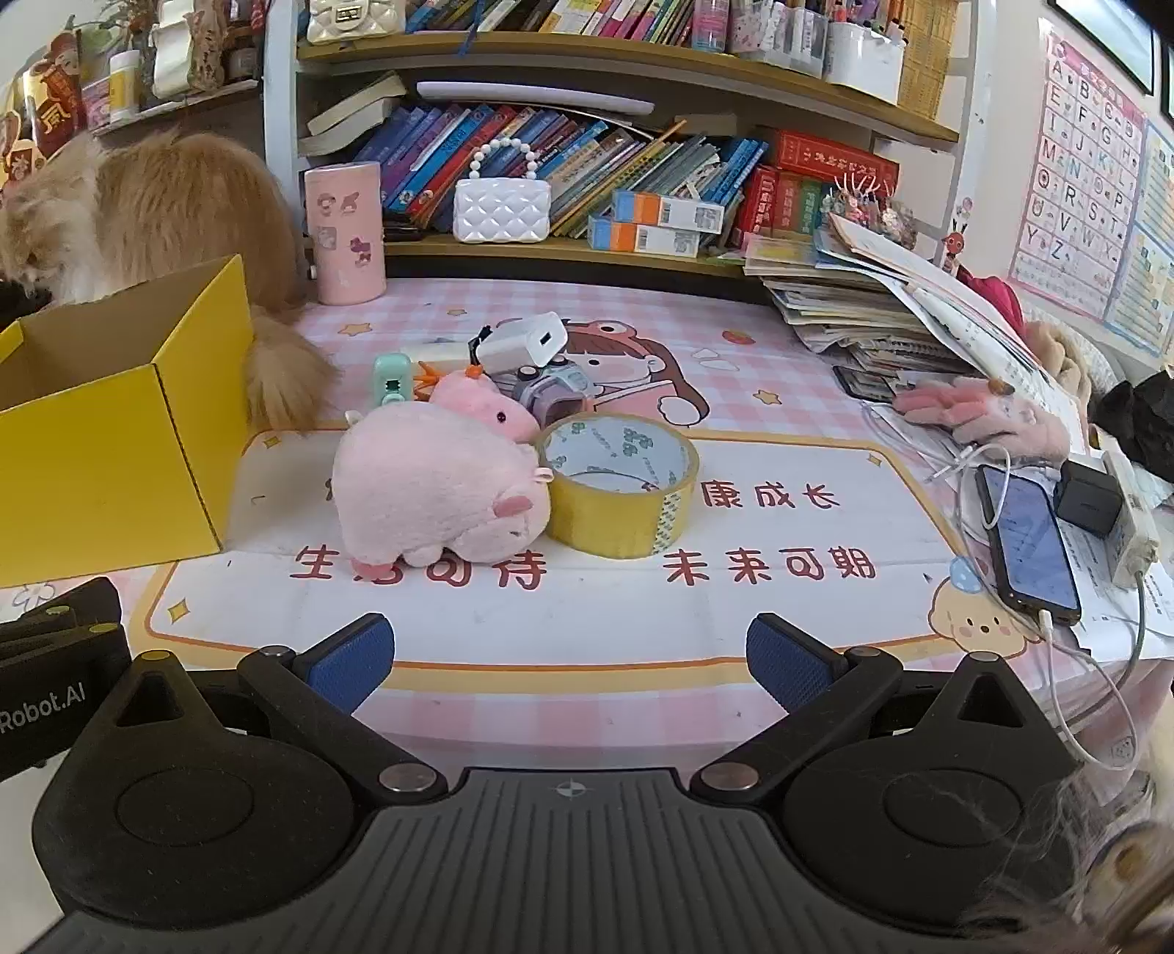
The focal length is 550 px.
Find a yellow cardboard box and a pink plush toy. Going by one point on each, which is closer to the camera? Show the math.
Yellow cardboard box: pixel (124, 422), depth ≈ 20.3 cm
Pink plush toy: pixel (422, 481), depth ≈ 24.0 cm
Comparison: 20.3 < 24.0
Answer: yellow cardboard box
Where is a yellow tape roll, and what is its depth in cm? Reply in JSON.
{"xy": [625, 475], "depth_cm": 35.2}
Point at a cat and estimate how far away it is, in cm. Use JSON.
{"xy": [218, 187], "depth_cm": 40.2}
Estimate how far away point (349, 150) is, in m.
0.622
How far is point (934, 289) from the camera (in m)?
0.456
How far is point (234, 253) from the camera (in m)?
0.428
